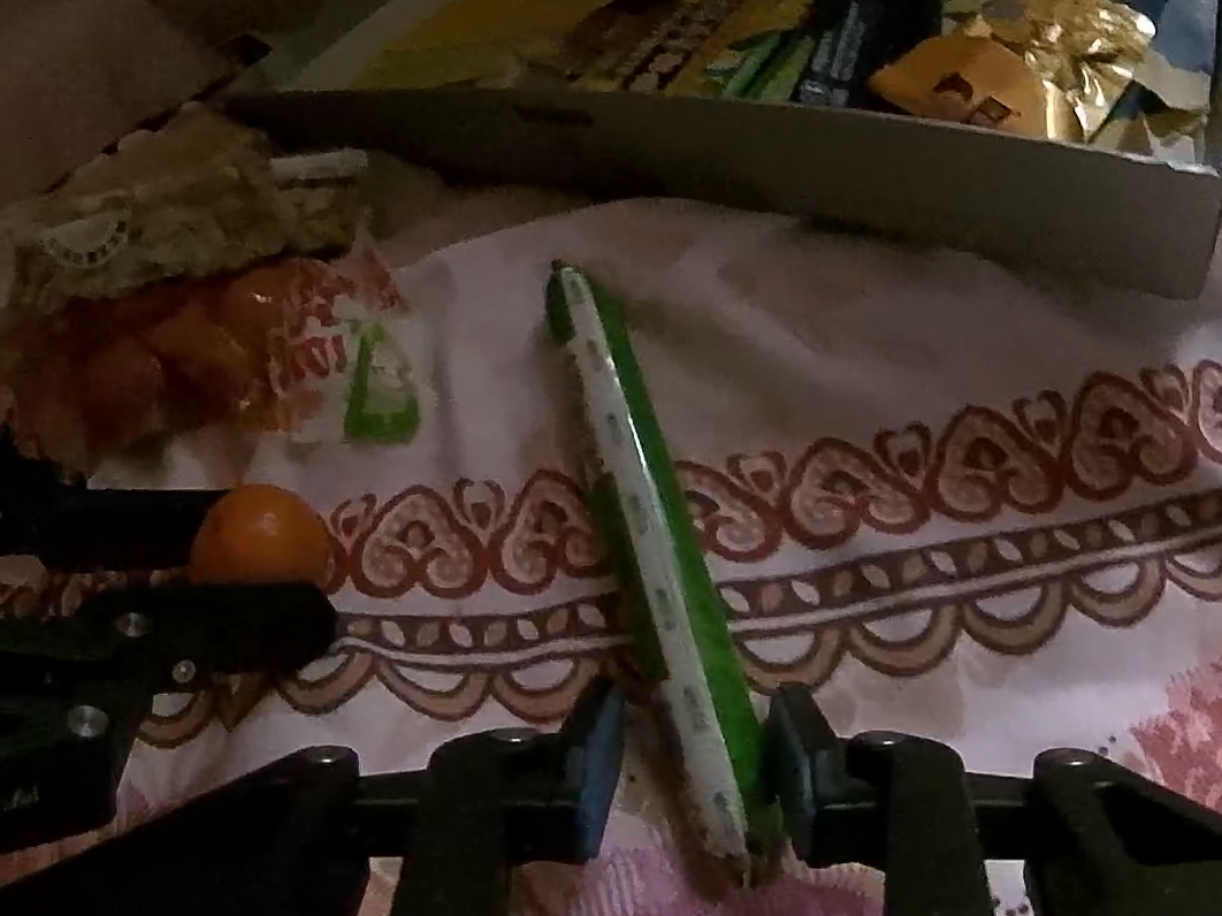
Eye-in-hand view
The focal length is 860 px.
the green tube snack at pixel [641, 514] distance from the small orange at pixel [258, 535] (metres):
0.080
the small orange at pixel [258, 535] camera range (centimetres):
16.1
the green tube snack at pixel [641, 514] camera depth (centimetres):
16.7
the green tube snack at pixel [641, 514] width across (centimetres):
1.7
